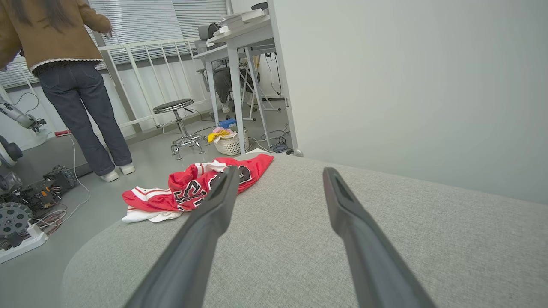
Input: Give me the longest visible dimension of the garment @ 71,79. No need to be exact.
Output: 0.8 metres.
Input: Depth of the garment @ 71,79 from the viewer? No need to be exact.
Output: 1.3 metres.
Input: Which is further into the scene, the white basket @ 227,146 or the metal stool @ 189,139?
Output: The metal stool.
